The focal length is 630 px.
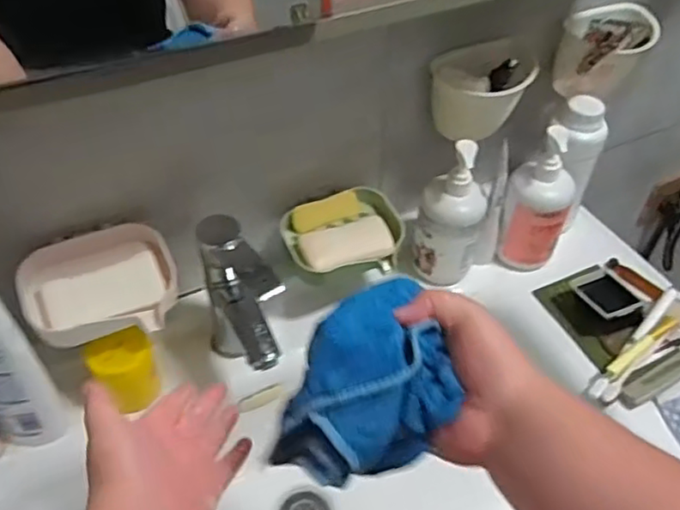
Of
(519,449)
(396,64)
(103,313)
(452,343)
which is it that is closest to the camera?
(519,449)

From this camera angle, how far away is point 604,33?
695 mm

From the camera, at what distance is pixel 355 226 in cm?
70.5

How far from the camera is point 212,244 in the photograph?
594 mm

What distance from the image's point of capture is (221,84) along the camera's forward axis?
67.1 centimetres

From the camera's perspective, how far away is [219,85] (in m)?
0.671

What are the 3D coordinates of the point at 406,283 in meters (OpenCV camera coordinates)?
(0.042, 0.018, 0.402)

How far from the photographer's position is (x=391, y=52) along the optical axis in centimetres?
65.1

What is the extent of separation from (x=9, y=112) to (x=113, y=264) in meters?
0.166

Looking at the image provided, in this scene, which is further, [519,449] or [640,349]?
[640,349]

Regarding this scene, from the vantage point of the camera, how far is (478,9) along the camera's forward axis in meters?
0.649

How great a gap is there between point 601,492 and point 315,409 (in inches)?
6.02

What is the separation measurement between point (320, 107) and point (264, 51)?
8.2cm

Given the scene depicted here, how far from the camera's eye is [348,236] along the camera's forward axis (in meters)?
0.698

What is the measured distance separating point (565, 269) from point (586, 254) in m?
0.039

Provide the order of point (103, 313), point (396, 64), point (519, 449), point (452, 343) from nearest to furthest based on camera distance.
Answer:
1. point (519, 449)
2. point (452, 343)
3. point (103, 313)
4. point (396, 64)

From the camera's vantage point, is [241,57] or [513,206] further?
[513,206]

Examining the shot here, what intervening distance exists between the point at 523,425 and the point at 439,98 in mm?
432

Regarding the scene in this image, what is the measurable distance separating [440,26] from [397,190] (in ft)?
0.792

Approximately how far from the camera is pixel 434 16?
2.082 feet

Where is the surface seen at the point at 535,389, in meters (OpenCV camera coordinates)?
(0.107, 0.073, 0.344)

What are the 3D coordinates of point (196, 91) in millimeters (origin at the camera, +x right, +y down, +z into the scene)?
(-150, -171, 669)
